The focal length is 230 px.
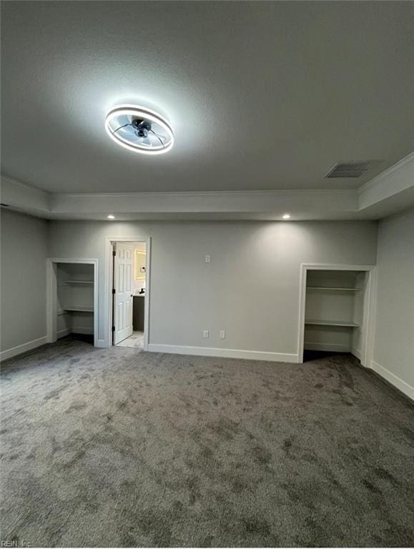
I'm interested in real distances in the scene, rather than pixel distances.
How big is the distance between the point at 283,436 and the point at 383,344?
8.13 feet

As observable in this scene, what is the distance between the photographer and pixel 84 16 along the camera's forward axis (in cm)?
108

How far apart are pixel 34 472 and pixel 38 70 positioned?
279cm

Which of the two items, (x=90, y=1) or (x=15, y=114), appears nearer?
(x=90, y=1)

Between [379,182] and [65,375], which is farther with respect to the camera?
[65,375]

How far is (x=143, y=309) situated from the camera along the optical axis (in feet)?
19.5

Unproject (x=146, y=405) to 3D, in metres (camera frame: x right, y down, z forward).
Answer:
(-0.70, 1.53, 2.71)

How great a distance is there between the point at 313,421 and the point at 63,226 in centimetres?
514

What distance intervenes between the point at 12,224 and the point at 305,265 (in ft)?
16.4

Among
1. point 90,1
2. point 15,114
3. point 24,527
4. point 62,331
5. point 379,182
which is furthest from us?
point 62,331

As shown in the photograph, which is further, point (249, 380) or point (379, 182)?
point (249, 380)

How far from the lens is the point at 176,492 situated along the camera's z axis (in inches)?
65.2

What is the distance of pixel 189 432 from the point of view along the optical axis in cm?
228

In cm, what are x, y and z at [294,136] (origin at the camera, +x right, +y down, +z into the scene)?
(75, -118, 199)

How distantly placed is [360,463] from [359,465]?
2 centimetres

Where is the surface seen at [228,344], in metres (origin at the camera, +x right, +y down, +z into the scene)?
(0.39, 1.27, 4.23)

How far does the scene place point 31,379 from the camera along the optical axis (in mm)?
3225

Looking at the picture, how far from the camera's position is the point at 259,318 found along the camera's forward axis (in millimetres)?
4152

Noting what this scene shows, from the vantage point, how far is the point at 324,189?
10.8ft

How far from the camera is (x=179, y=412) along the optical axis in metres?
2.59

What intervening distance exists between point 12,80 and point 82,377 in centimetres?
334

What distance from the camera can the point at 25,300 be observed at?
4176mm

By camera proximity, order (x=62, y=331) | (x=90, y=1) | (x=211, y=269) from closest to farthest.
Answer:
1. (x=90, y=1)
2. (x=211, y=269)
3. (x=62, y=331)
